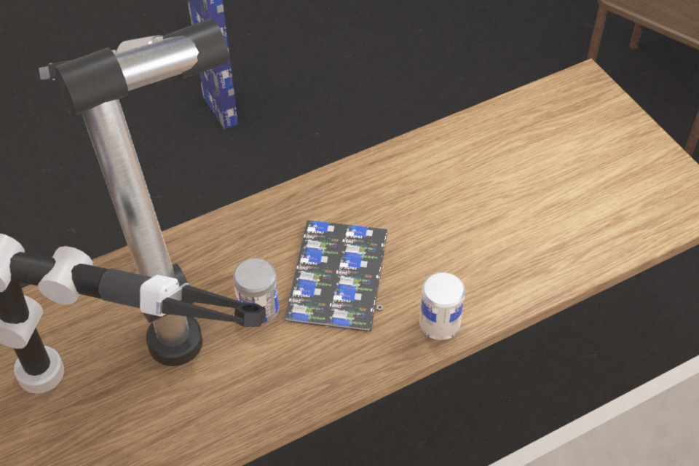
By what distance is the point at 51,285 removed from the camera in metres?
1.54

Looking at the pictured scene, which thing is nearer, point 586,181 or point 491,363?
point 586,181

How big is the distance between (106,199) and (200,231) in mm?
1291

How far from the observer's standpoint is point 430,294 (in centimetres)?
177.2

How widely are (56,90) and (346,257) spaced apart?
1.91 meters

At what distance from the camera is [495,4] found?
12.352ft

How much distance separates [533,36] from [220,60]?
224.1 centimetres

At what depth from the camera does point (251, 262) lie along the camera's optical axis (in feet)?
5.96

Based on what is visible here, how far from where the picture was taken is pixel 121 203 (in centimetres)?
157.4

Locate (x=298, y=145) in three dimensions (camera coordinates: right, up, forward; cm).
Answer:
(-16.2, 27.9, 333.7)

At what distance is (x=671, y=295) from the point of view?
2.97m

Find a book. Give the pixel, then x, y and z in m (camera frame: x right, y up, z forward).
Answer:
(337, 276), at (-0.022, -0.080, 1.920)

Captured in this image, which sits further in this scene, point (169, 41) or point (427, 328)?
point (427, 328)

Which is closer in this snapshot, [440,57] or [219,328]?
[219,328]

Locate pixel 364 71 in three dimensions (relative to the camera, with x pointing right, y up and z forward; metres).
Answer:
(0.051, 0.551, 3.550)

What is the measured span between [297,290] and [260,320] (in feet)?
1.41

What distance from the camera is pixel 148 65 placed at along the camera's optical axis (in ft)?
4.99

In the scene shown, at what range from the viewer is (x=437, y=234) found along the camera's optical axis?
1.99 metres
